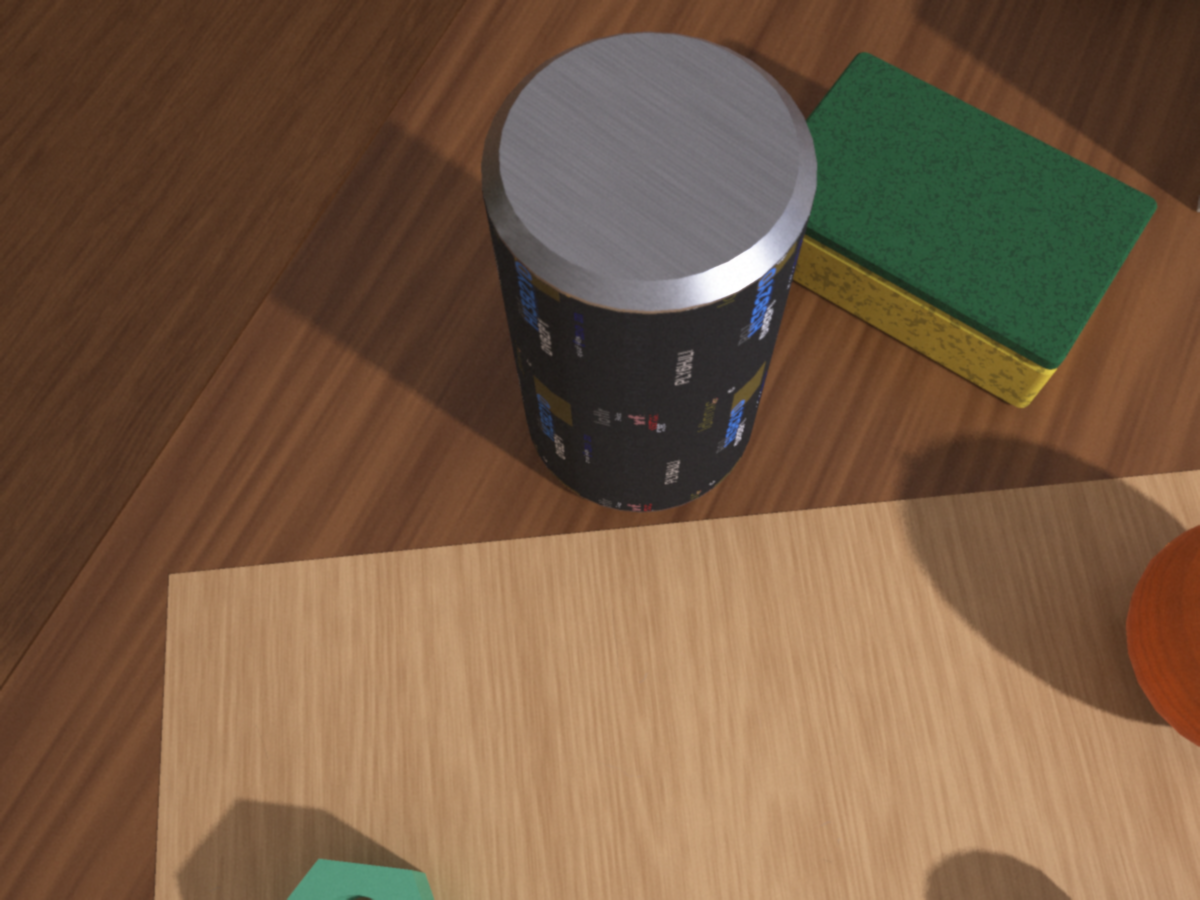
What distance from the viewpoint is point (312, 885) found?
0.27 m

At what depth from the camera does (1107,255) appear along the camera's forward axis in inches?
12.34

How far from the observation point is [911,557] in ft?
1.03

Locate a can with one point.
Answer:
(645, 257)

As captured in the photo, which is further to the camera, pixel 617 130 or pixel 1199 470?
pixel 1199 470

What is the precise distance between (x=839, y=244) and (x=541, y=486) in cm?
10.8

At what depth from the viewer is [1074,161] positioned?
0.33 meters

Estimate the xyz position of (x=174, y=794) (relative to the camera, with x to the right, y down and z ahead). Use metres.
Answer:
(-0.110, 0.089, 0.294)

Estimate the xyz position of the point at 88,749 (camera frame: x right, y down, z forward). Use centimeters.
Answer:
(-13.4, 7.9, 29.9)

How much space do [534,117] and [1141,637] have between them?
0.617 feet

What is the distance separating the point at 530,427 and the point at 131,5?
1502 millimetres

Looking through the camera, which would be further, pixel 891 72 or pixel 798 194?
pixel 891 72

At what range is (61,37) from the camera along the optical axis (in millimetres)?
1526

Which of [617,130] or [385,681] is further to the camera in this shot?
[385,681]

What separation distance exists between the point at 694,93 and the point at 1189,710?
0.18 m

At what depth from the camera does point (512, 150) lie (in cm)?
22.1

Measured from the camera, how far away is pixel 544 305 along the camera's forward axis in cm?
22.4

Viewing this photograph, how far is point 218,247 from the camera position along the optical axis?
139.7 centimetres
